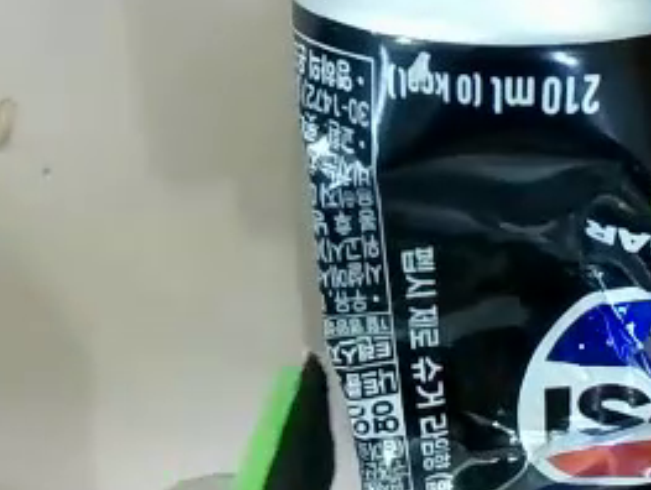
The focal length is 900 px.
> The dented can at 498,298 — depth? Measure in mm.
107 mm
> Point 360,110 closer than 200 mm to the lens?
yes
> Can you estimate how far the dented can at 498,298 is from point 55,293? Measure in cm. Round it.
9 cm
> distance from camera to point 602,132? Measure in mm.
96 mm
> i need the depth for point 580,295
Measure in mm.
106 mm
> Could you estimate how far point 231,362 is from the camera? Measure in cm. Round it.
17 cm
